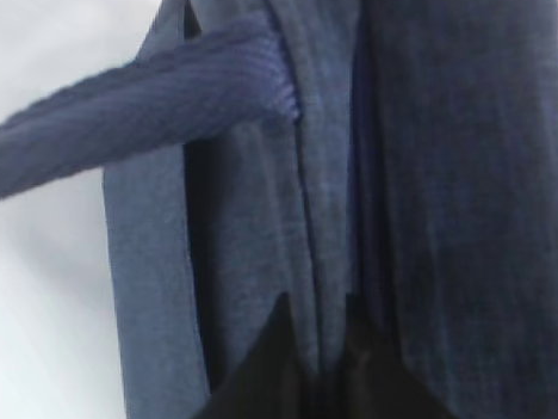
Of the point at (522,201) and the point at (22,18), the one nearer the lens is the point at (522,201).
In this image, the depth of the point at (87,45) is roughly 29 cm.
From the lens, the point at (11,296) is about 27 cm away.
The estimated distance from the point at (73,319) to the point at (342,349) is 21 cm.
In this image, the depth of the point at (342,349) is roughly 9 cm.
